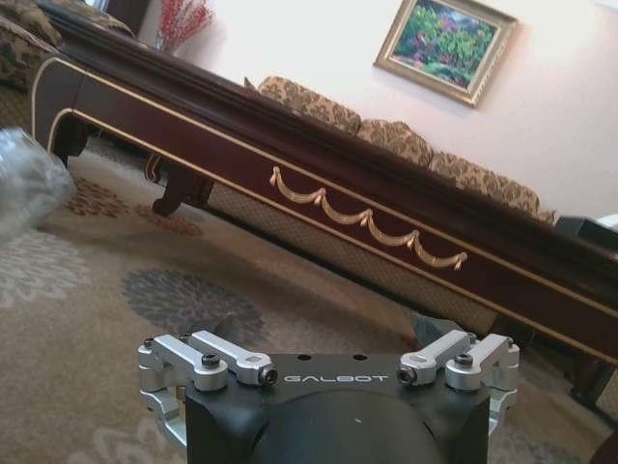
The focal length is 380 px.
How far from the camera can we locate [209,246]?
1437mm

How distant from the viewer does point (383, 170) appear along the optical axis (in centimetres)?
77.5

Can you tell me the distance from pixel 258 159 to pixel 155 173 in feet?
5.22

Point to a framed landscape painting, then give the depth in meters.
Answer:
(446, 45), 2.661 meters

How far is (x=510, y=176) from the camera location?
2695mm

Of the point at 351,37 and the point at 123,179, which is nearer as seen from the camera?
the point at 123,179

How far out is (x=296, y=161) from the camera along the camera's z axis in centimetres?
81.3

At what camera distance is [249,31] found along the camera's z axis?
2.83 meters

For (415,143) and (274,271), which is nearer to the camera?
(274,271)

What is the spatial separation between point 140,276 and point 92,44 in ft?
1.78

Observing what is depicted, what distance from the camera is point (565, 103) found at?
260.5cm

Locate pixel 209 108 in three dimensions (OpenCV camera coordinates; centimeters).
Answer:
(-20.7, -27.3, 81.9)

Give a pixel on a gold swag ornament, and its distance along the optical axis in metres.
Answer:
(367, 224), 0.812 metres

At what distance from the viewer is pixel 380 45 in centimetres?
272.3

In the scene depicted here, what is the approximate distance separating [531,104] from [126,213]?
2711 millimetres

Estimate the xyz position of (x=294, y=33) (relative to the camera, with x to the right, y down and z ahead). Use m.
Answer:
(-0.076, -1.497, 2.794)

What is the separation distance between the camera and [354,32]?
8.984 feet

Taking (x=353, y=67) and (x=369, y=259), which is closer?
(x=369, y=259)

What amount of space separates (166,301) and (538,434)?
1.09m
